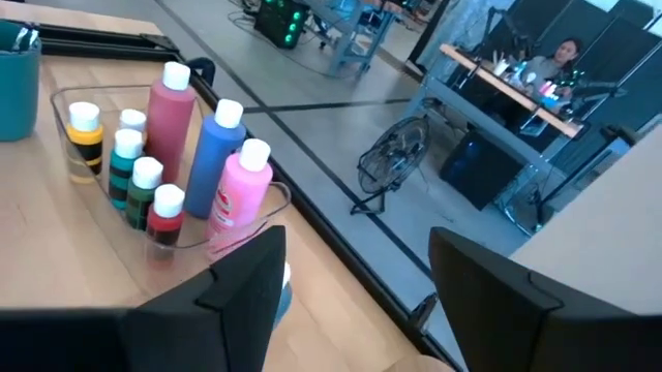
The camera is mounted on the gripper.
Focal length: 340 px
From the fingertips, the distance to the tall pink bottle at <171, 103> comes to 14.1 inches.
To reach the white cap at <84, 110>, the hand has to go left.
Laterally, the small red paint bottle at <167, 215> lies away from the gripper tips by 6.7 inches left.
In the gripper's forward direction, the gap from the tips to the white cap at <84, 110> measures 10.7 inches.
From the lens, the small red paint bottle at <167, 215> is about 13.0 inches away.
